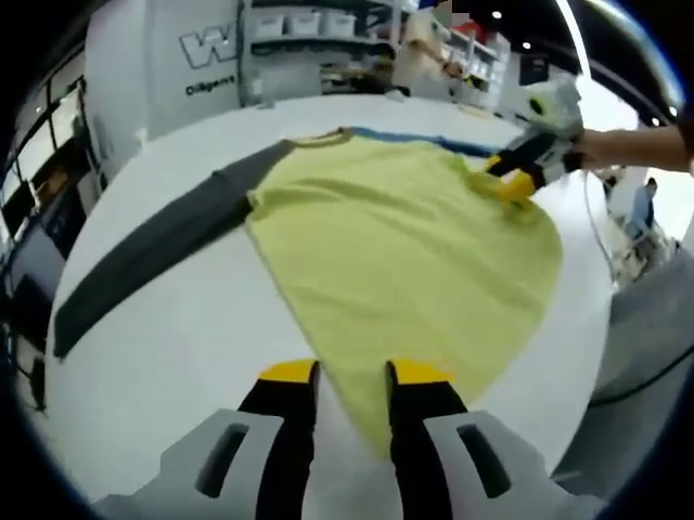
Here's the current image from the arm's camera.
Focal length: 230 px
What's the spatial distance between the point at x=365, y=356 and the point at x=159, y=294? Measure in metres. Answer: Close to 0.175 metres.
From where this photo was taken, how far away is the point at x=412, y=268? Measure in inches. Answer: Around 7.0 inches.
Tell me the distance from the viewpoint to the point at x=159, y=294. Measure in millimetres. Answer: About 145 millimetres from the camera.
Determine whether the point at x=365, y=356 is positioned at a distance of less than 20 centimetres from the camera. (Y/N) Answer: Y
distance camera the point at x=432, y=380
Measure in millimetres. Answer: Around 84 millimetres.
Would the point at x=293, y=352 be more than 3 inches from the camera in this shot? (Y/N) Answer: Y
